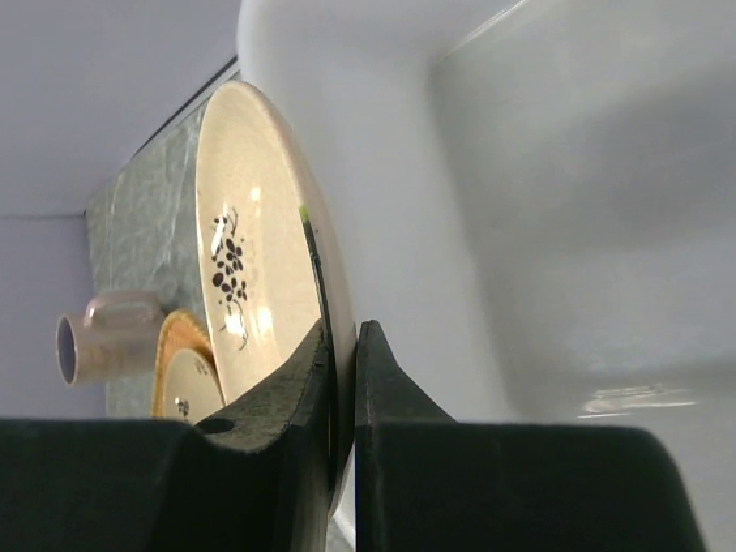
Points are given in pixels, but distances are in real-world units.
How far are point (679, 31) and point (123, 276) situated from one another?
760 mm

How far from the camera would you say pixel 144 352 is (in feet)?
2.074

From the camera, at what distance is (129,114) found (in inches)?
24.06

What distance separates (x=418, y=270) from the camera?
0.300 meters

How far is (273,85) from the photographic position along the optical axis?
0.902 feet

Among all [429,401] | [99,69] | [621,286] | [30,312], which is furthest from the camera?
[30,312]

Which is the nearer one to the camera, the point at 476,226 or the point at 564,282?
the point at 564,282

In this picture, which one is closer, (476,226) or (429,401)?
(429,401)

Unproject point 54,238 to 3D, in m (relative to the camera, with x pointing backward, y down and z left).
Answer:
(-0.898, -0.067, 0.557)

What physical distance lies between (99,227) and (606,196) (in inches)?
32.20

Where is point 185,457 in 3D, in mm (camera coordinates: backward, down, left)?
(-35, 12, 12)

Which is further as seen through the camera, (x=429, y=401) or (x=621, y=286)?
(x=621, y=286)

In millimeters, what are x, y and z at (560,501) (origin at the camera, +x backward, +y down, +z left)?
(-31, 14, -12)

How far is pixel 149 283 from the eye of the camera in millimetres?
708

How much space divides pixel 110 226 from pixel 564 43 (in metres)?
0.747

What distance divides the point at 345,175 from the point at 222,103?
4.63 inches

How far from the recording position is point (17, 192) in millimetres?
771

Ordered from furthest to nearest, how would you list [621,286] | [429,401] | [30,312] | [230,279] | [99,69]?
[30,312] > [99,69] > [621,286] > [230,279] > [429,401]

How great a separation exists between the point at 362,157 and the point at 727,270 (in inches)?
7.51

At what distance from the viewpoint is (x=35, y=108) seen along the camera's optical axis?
0.555 meters

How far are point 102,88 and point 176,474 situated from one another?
0.612 m

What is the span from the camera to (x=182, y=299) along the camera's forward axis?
0.638m

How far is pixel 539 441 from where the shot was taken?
0.033m
